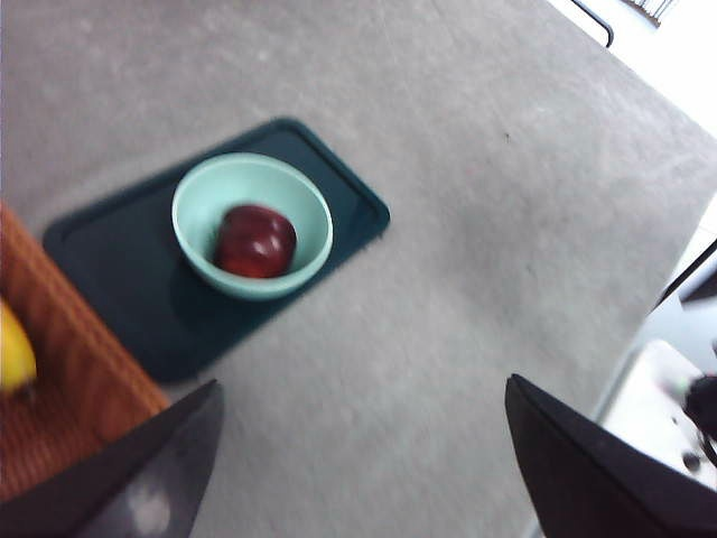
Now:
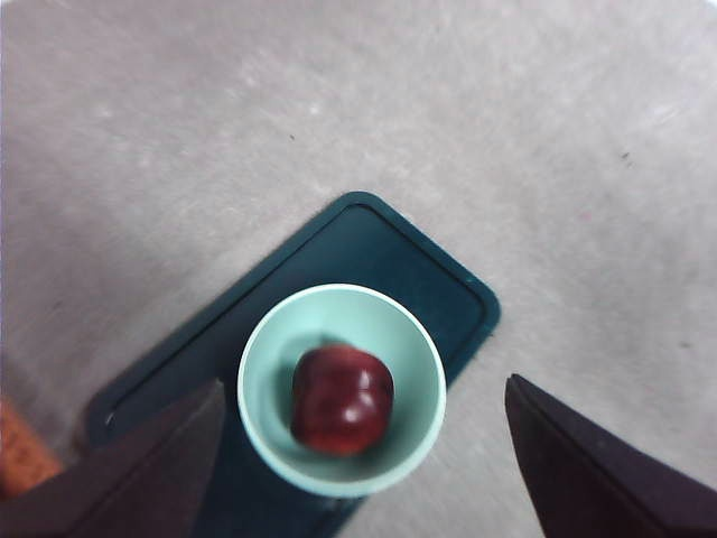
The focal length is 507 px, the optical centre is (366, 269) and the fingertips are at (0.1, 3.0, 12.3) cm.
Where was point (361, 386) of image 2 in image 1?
[271, 230]
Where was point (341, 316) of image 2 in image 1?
[262, 189]
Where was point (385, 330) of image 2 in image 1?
[296, 202]
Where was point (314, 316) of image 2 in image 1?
[241, 186]
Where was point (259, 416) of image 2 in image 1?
[189, 237]
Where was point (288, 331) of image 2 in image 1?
[219, 194]
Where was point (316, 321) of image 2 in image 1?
[243, 191]
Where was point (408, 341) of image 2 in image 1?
[311, 211]
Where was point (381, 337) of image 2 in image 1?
[292, 208]
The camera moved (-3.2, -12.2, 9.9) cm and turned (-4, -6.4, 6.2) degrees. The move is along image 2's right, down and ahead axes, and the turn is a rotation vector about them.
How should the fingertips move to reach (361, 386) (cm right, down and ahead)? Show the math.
Same point in image 1: (271, 230)
Lens distortion: small
With the camera's turn undone = (271, 230) rotated by (4, 6.4, -6.2) degrees = (323, 202)
Shift in y = 202 − 386 = -184 px
Pixels from centre = 202 − 269 = -67 px
Depth = (focal length × move down − pixels from centre × move ahead) ÷ shift = (507 × (-12.2) − (-67) × 9.9) ÷ (-184) = (-6185.4 − (-663.3)) ÷ (-184) = -5522.1 ÷ (-184) = 30.0 cm
Right of the camera = (x − centre x) × depth ÷ focal length = (361 − 366) × 30.0 ÷ 507 = -0.3 cm
Down from the camera = (y − centre y) × depth ÷ focal length = (386 − 269) × 30.0 ÷ 507 = 6.9 cm
From the fingertips = (right, down, depth) − fingertips = (-0.3, 6.9, 30.0) − (0.1, 3.0, 12.3) = (-0.4, 3.9, 17.7) cm
Between the fingers? no
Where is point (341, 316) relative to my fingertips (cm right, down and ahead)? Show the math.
Same point in image 1: (262, 189)
Lens distortion: small
With the camera's turn undone = (262, 189) rotated by (4, 6.4, -6.2) degrees = (309, 163)
Shift in y = 163 − 316 = -153 px
Pixels from centre = 163 − 269 = -106 px
Depth = (focal length × move down − pixels from centre × move ahead) ÷ shift = (507 × (-12.2) − (-106) × 9.9) ÷ (-153) = (-6185.4 − (-1049.4)) ÷ (-153) = -5136 ÷ (-153) = 33.6 cm
Right of the camera = (x − centre x) × depth ÷ focal length = (341 − 366) × 33.6 ÷ 507 = -1.7 cm
Down from the camera = (y − centre y) × depth ÷ focal length = (316 − 269) × 33.6 ÷ 507 = 3.1 cm
From the fingertips = (right, down, depth) − fingertips = (-1.7, 3.1, 33.6) − (0.1, 3.0, 12.3) = (-1.8, 0.1, 21.3) cm
Between the fingers? no
